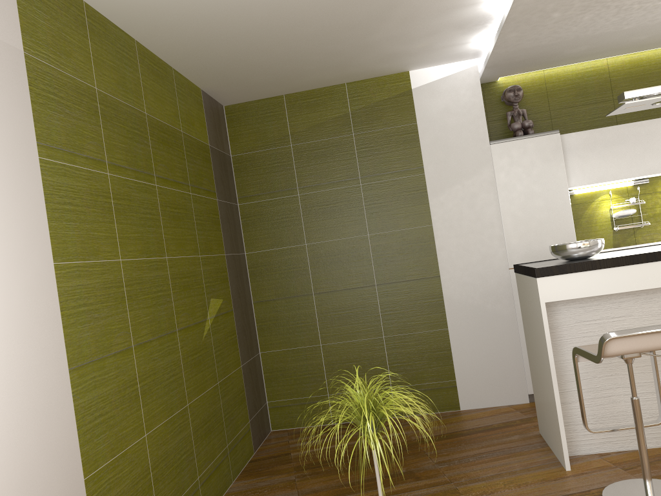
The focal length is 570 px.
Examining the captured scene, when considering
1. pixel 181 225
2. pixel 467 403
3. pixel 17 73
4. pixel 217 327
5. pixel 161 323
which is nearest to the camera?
pixel 17 73

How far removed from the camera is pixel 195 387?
337cm

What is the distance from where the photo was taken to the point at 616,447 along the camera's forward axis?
131 inches

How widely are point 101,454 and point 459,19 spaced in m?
3.20

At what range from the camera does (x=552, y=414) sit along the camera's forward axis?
10.9 feet

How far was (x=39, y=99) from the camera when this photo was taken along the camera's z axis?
228 cm

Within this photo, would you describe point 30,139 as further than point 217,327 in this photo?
No

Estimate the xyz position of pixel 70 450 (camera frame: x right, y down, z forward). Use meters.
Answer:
(-0.97, 0.76, 2.14)

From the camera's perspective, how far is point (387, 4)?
330 cm

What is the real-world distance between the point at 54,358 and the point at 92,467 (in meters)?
0.48

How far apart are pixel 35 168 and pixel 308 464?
8.62 ft

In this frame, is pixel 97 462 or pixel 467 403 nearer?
pixel 97 462

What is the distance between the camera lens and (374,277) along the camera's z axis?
4.66 m

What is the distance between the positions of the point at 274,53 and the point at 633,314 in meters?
2.75

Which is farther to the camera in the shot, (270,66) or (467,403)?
(467,403)

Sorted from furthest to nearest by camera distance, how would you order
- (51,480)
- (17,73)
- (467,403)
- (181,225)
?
(467,403) → (181,225) → (17,73) → (51,480)

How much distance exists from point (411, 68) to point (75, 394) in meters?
3.47

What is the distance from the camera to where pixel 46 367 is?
6.81 feet

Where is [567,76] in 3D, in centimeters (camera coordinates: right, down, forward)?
(203, -147, 490)

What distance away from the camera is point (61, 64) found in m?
2.47

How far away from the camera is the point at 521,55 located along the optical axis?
435cm

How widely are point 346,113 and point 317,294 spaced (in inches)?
59.1

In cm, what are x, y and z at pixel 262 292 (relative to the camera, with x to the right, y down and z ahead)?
(-57, 37, 478)
